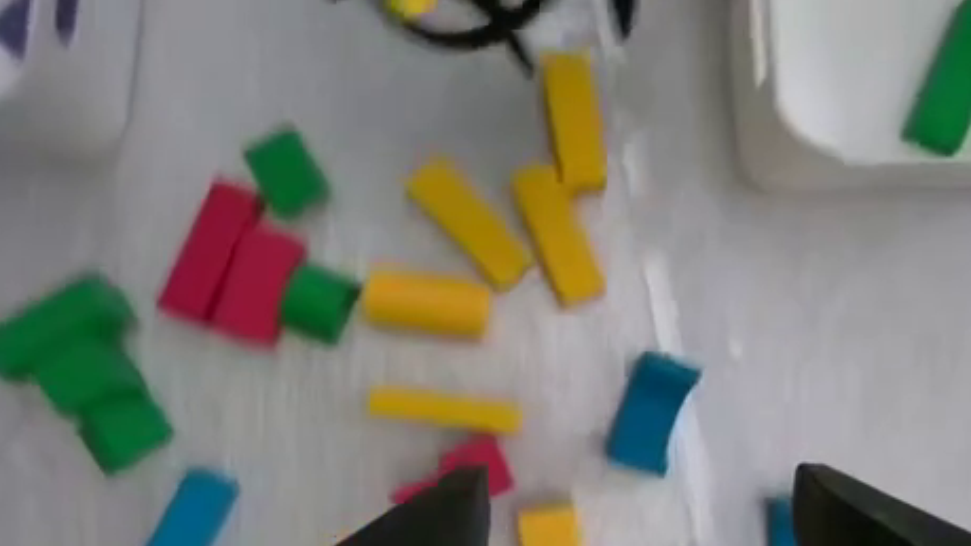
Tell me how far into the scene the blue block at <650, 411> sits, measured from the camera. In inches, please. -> 14 in.
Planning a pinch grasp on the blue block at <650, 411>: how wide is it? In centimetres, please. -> 3 cm.
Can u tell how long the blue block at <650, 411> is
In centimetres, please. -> 6 cm.
